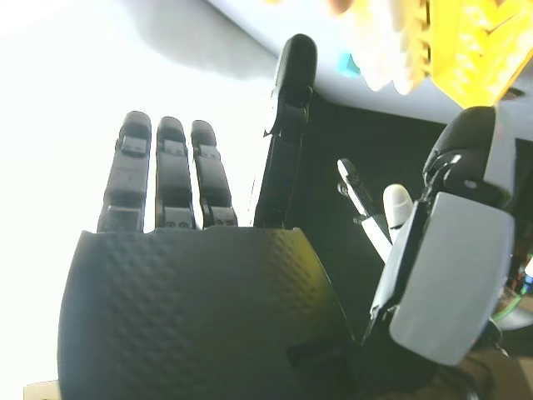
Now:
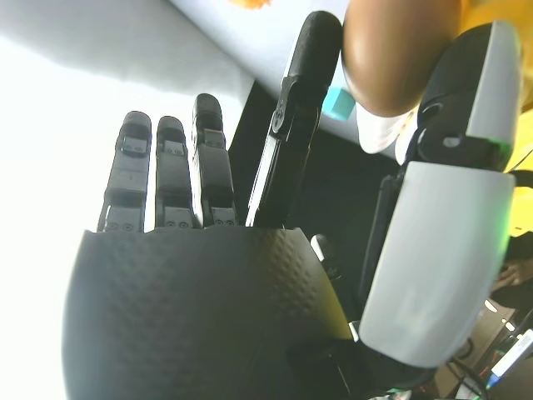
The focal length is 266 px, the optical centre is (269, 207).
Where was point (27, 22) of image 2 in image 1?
[157, 37]
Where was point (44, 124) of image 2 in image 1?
[163, 97]
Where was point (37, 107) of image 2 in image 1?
[160, 87]
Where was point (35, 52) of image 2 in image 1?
[160, 54]
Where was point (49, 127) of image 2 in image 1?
[165, 99]
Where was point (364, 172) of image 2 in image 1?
[390, 138]
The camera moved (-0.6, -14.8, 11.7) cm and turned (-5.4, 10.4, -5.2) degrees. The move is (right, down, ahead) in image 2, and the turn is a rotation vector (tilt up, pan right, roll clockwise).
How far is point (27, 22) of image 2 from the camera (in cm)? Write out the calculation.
In image 1: (157, 37)
Lens distortion: too large to triangulate
Depth ≈ 19.8 cm
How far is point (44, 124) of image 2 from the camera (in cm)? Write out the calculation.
In image 1: (163, 97)
Lens distortion: too large to triangulate
Depth ≈ 23.7 cm
